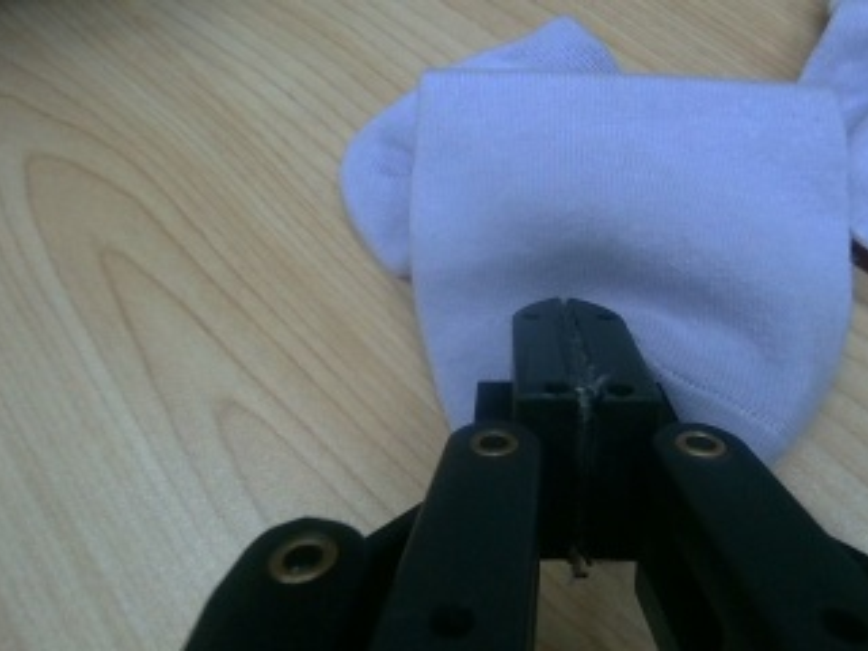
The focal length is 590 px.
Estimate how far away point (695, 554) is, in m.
0.059
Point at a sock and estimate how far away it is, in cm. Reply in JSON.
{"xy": [630, 193], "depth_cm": 9.6}
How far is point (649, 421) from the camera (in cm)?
7.4
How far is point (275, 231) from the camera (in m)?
0.132
